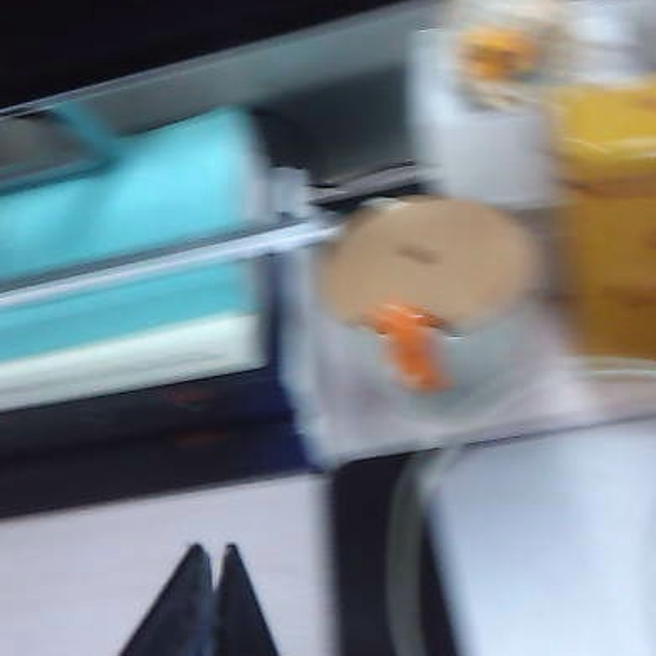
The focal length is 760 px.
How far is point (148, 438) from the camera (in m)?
0.40
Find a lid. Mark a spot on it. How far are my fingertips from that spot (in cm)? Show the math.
Where the fingertips would meet: pixel (220, 558), depth ≈ 9.6 cm
Lid: pixel (455, 259), depth ≈ 38.0 cm
Forward = object depth - fingertip depth = 38.0 - 9.6 = 28.4 cm
Right of the fingertips ≈ 9.1 cm
Down from the fingertips ≈ -3.8 cm
Straight-line distance = √(forward² + right² + down²) = √(28.4² + 9.1² + (-3.8)²) = 30.1 cm
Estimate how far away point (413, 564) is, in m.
0.34
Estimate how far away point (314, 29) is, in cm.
38.6
